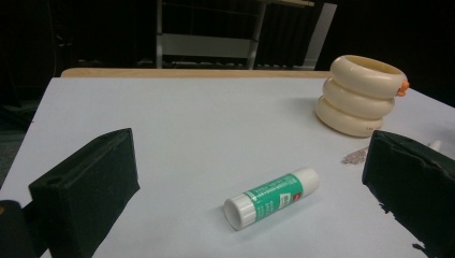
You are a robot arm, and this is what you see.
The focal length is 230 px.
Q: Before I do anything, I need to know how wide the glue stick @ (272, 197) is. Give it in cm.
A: 2.4 cm
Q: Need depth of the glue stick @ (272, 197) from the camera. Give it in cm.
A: 19.3 cm
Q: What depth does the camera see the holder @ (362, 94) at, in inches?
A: 12.4 in
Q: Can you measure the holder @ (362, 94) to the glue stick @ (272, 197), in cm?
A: 21.8 cm
